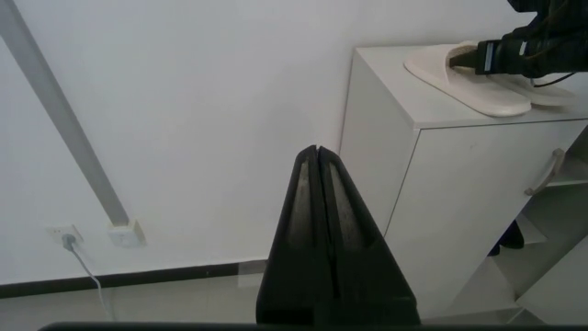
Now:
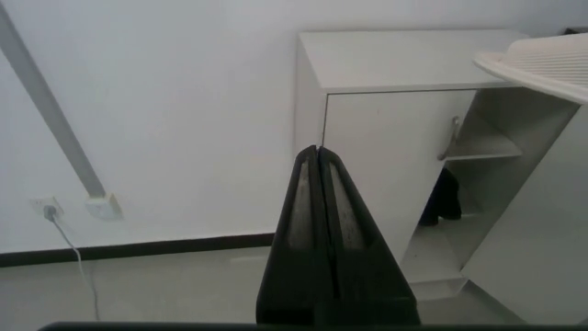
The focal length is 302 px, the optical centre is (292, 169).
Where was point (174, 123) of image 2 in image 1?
[207, 147]
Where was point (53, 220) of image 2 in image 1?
[72, 249]
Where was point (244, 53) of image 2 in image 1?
[290, 70]
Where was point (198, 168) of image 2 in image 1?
[231, 193]
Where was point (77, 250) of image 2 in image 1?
[96, 278]
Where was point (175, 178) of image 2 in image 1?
[205, 204]
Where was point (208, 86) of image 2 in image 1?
[247, 107]
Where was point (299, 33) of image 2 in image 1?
[357, 48]
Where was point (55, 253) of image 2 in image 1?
[73, 281]
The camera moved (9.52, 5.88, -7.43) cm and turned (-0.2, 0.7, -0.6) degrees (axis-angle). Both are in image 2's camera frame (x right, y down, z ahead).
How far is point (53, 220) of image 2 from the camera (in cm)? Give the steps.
In image 1: (72, 249)
Lens distortion: small
With the camera's turn undone = (72, 249) rotated by (0.2, -0.7, 0.6) degrees = (66, 246)
Disparity in y = 246 - 220 = 26 px
Pixels from centre = 246 - 169 = 77 px
Depth = (focal length * move down - pixels from centre * move ahead) / disparity = (302 * 5.88 - 77 * (-7.43)) / 26 = (1775.76 - (-572.11)) / 26 = 2347.87 / 26 = 90.3 cm
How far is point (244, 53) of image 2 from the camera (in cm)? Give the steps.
In image 1: (290, 70)
Lens distortion: small
With the camera's turn undone = (290, 70) rotated by (0.2, -0.7, 0.6) degrees = (287, 69)
Disparity in x = 287 - 244 = 43 px
Pixels from centre = 287 - 292 = -5 px
Depth = (focal length * move right - pixels from centre * move ahead) / disparity = (302 * 9.52 - (-5) * (-7.43)) / 43 = (2875.04 - 37.15) / 43 = 2837.89 / 43 = 66.0 cm
